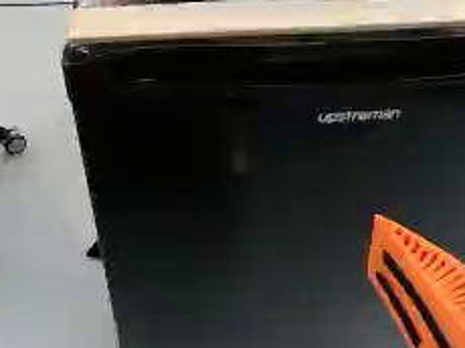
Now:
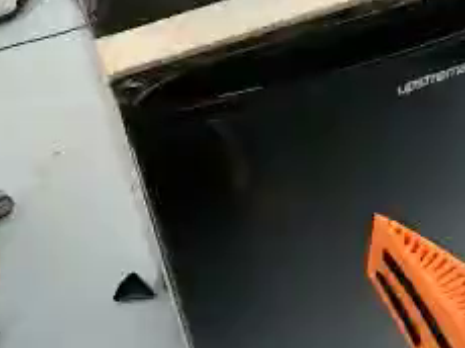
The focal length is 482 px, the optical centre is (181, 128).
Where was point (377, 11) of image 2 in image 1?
[319, 42]
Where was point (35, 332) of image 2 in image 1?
[12, 263]
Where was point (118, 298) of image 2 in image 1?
[93, 254]
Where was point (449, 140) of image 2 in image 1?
[379, 178]
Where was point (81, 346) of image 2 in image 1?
[48, 287]
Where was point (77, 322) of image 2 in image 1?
[51, 265]
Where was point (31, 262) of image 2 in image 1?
[27, 201]
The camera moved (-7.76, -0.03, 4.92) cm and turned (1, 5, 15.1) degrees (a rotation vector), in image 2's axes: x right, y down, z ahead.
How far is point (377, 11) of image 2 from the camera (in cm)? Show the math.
Same point in image 1: (319, 42)
Lens distortion: small
Corrected for the turn = (319, 42) rotated by (-1, -5, -15.1) degrees = (249, 25)
Parallax in x = 249 - 377 = -128 px
Pixels from centre = 249 - 181 = 68 px
Depth = (focal length * move right - pixels from centre * move ahead) / parallax = (482 * (-7.76) - 68 * 4.92) / (-128) = (-3740.32 - 334.56) / (-128) = -4074.88 / (-128) = 31.8 cm
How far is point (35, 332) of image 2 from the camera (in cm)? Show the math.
Same point in image 1: (12, 263)
Lens distortion: small
Corrected for the turn = (12, 263) rotated by (-1, -5, -15.1) degrees = (7, 323)
Parallax in x = 7 - 35 = -28 px
Pixels from centre = 7 - 181 = -174 px
Depth = (focal length * move right - pixels from centre * move ahead) / parallax = (482 * (-7.76) - (-174) * 4.92) / (-28) = (-3740.32 - (-856.08)) / (-28) = -2884.24 / (-28) = 103.0 cm
